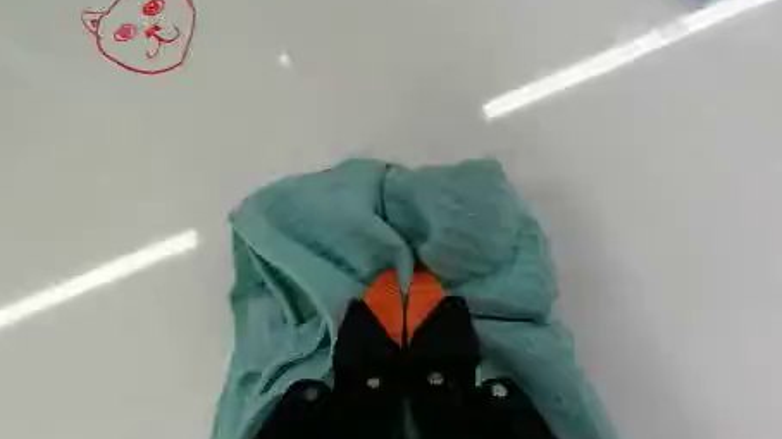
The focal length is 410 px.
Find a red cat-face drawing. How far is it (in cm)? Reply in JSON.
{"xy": [147, 28], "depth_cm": 28.6}
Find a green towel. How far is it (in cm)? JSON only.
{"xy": [314, 234], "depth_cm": 19.5}
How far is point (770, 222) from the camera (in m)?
0.205
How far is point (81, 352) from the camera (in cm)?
23.6
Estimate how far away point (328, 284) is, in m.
0.184
